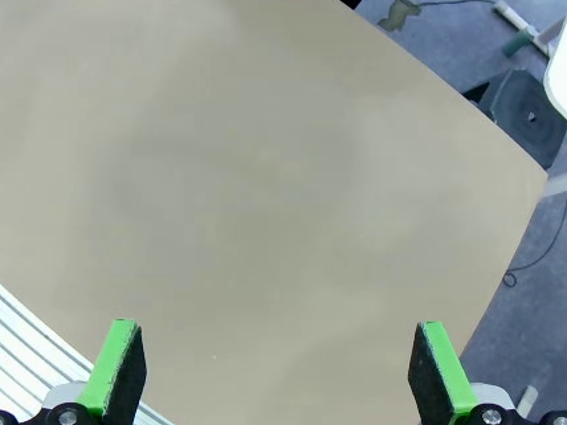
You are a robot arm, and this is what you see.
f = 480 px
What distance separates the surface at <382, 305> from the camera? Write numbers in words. Sixty centimetres
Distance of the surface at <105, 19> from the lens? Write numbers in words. Fifty-nine centimetres
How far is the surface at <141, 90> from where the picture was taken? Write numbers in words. Fifty-eight centimetres
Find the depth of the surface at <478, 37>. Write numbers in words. One hundred seventy-nine centimetres
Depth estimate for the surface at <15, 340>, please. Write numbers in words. Sixty-two centimetres
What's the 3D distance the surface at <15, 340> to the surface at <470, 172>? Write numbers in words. Seventy-two centimetres
